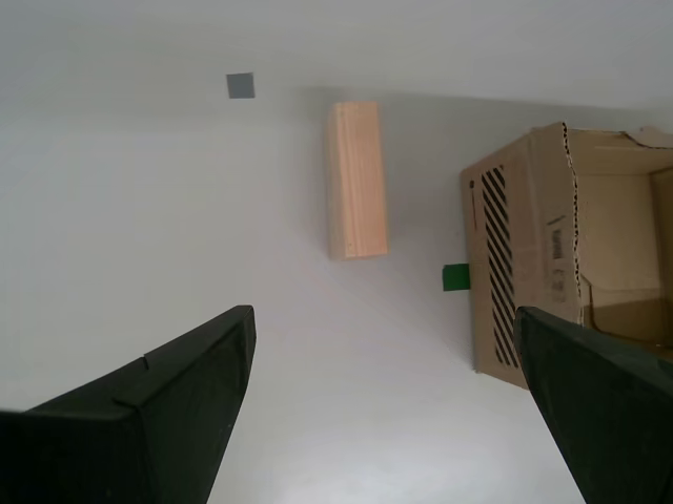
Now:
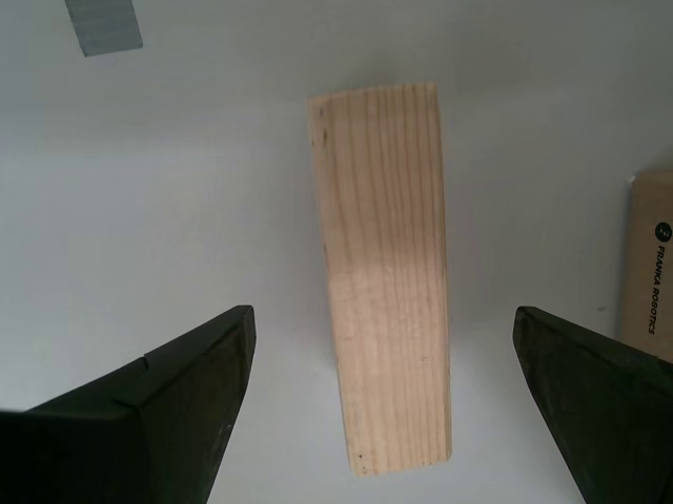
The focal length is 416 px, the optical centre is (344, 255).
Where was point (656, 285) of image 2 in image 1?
[474, 208]
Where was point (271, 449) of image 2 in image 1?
[291, 304]
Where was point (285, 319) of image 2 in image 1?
[304, 224]
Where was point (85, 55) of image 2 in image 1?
[230, 98]
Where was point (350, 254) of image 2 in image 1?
[349, 154]
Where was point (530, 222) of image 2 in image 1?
[419, 186]
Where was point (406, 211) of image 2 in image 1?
[368, 141]
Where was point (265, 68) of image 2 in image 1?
[305, 111]
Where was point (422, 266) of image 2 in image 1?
[374, 161]
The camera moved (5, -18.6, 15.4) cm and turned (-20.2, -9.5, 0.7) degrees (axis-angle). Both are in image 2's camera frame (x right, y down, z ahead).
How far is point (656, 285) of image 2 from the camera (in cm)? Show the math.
Match in image 1: (474, 208)
Lens distortion: small
With the camera's turn undone = (474, 208) rotated by (20.2, 9.5, -0.7) degrees = (575, 33)
Disparity in y = 33 − 285 = -252 px
Pixels from centre = 33 − 255 = -222 px
Depth = (focal length × move down − pixels from centre × move ahead) / disparity = (416 × (-18.6) − (-222) × 15.4) / (-252) = (-7737.6 − (-3418.8)) / (-252) = -4318.8 / (-252) = 17.1 cm
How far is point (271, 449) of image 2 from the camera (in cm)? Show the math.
Match in image 1: (291, 304)
Lens distortion: small
With the camera's turn undone = (291, 304) rotated by (20.2, 9.5, -0.7) degrees = (360, 155)
Disparity in y = 155 − 449 = -294 px
Pixels from centre = 155 − 255 = -100 px
Depth = (focal length × move down − pixels from centre × move ahead) / disparity = (416 × (-18.6) − (-100) × 15.4) / (-294) = (-7737.6 − (-1540)) / (-294) = -6197.6 / (-294) = 21.1 cm
